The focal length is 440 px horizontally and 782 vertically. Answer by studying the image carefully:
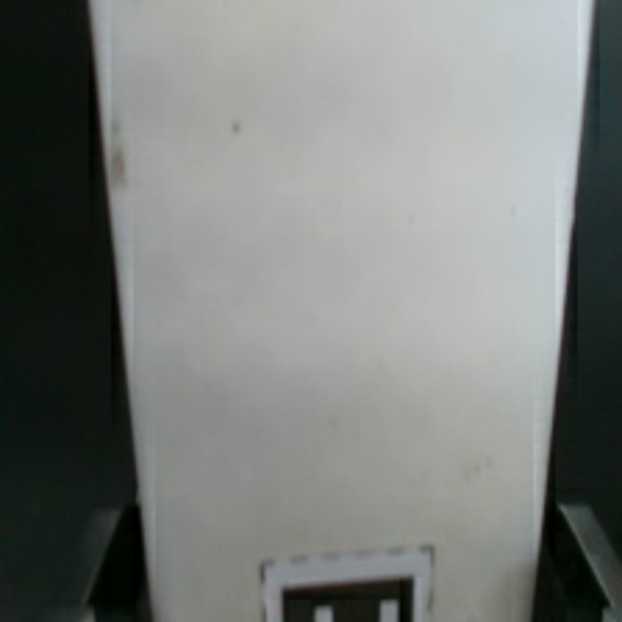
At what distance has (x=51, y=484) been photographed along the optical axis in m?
0.230

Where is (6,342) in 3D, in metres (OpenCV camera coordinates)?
(-0.152, 0.010, 0.216)

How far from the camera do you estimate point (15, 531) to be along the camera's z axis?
9.14 inches

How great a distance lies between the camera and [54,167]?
0.203m

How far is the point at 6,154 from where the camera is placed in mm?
201

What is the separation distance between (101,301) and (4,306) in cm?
4.6

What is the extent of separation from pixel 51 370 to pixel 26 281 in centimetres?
2.7

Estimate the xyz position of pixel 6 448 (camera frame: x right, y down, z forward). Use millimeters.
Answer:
(-158, 41, 224)

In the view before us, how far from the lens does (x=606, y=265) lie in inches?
9.83

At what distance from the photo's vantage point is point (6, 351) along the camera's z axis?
21.7 centimetres

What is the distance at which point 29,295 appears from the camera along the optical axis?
0.697 ft

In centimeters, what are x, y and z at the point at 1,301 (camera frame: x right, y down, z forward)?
(-15.2, -0.1, 21.2)

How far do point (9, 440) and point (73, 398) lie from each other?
3.5 centimetres

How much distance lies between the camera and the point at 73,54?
0.640 feet

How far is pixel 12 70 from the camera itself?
19.4cm
